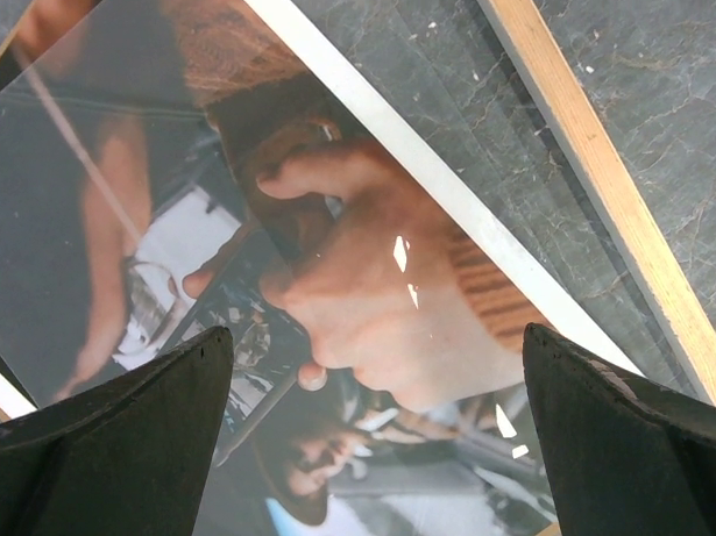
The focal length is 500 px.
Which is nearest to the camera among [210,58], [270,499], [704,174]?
[704,174]

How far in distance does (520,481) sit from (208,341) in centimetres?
21.4

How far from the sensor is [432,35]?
0.801ft

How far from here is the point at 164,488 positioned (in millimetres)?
103

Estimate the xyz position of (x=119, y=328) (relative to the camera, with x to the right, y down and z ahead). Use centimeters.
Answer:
(-13.9, 3.5, 30.0)

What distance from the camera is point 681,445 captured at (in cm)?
6.8

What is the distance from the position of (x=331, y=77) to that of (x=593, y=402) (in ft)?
0.677

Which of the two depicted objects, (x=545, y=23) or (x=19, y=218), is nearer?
(x=545, y=23)

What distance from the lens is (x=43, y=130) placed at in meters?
0.285

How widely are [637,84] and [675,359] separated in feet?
0.456

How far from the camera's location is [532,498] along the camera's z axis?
0.271 metres

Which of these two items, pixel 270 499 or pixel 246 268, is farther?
pixel 270 499

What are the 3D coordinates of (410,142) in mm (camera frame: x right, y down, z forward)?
(26, -63, 251)

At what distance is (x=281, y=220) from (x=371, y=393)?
10.7 centimetres

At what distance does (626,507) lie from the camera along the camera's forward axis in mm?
83

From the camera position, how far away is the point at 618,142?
0.237 metres

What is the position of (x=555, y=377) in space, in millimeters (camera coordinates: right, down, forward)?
(47, 26, 118)

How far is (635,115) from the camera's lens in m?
0.234

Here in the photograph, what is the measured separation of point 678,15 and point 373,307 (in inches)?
7.90

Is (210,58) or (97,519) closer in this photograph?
(97,519)

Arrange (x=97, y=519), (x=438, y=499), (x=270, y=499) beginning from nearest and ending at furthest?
1. (x=97, y=519)
2. (x=438, y=499)
3. (x=270, y=499)

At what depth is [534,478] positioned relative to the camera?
0.269 meters

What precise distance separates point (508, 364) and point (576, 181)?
0.326 ft
